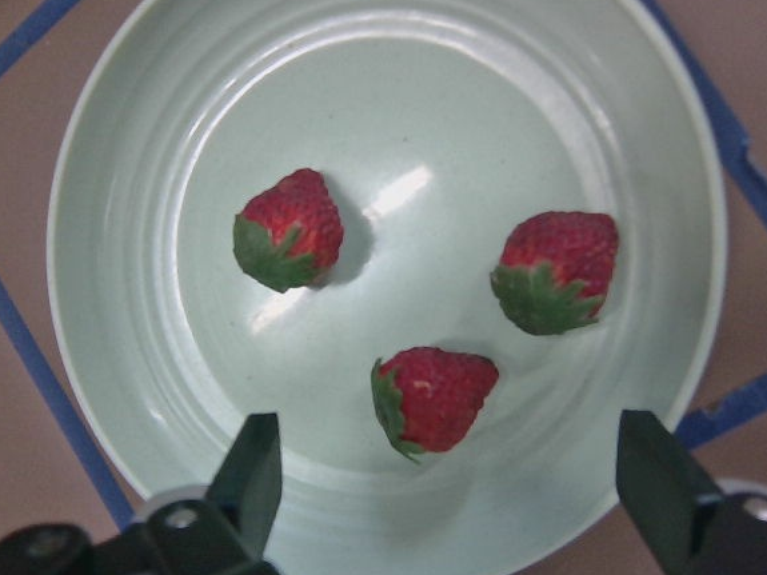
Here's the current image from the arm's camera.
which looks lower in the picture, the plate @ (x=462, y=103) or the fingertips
the fingertips
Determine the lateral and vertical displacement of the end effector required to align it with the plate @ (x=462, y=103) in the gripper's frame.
right by 0.5 centimetres and up by 8.6 centimetres
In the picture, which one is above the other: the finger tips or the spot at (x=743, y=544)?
the finger tips
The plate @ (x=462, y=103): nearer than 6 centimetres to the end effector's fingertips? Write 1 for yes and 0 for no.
0
